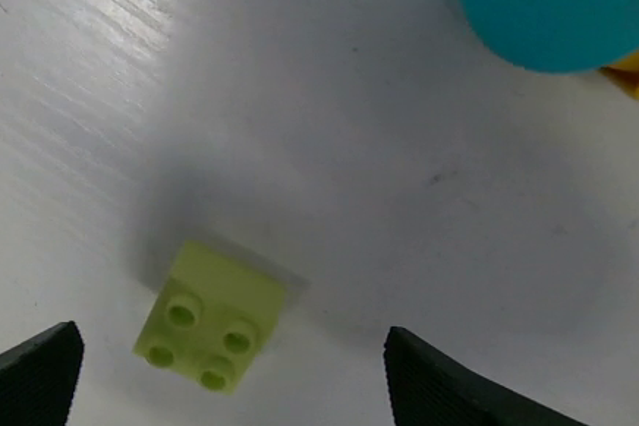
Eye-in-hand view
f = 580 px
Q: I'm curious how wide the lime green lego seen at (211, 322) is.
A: 3 cm.
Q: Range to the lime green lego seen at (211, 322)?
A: 15 cm.
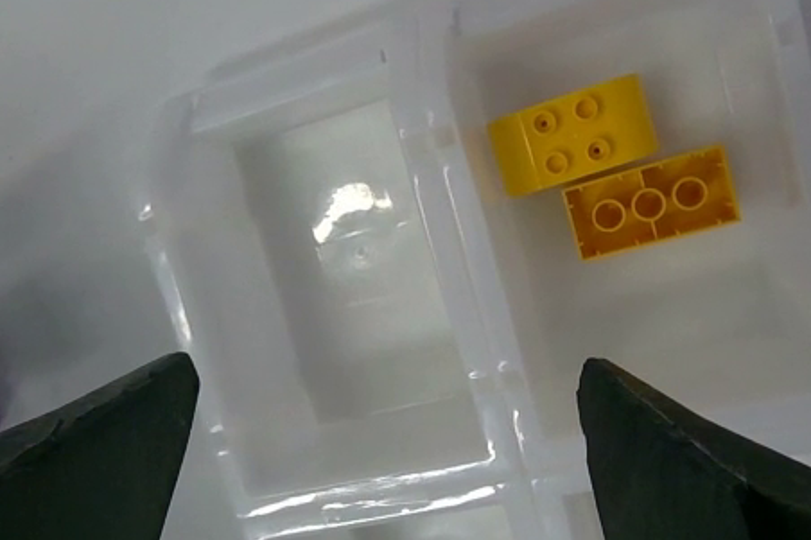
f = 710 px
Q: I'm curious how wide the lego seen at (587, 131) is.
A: 3 cm.
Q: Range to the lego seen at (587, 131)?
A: 26 cm.
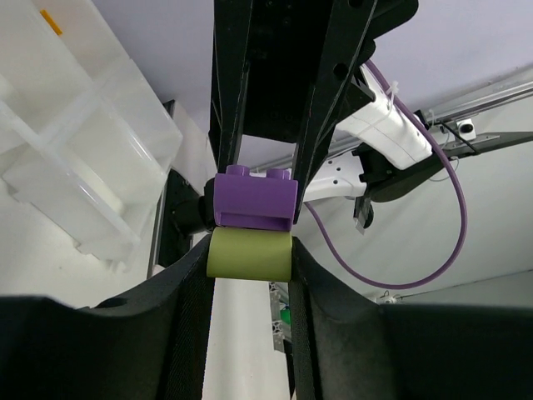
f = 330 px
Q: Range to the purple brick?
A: 12 cm.
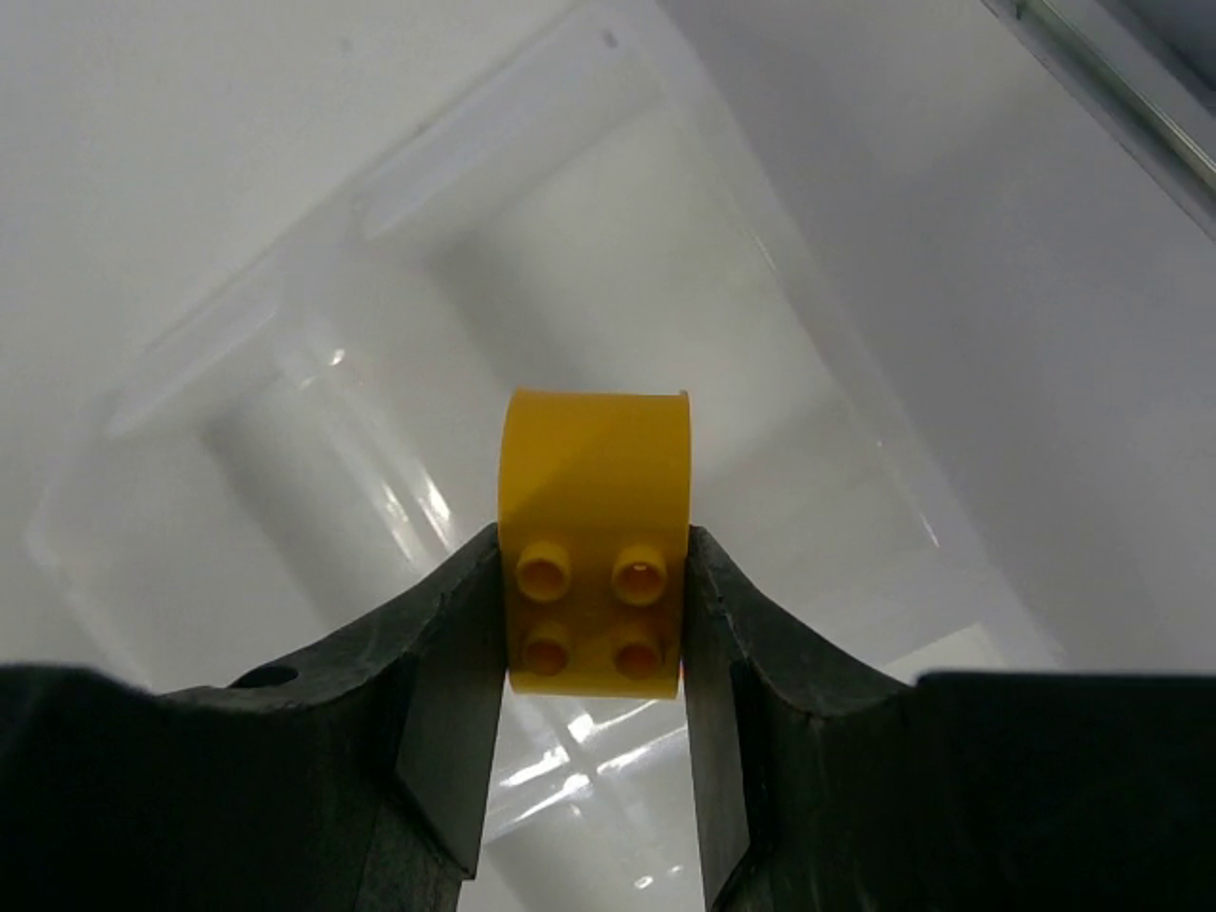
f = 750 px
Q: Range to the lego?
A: 13 cm.
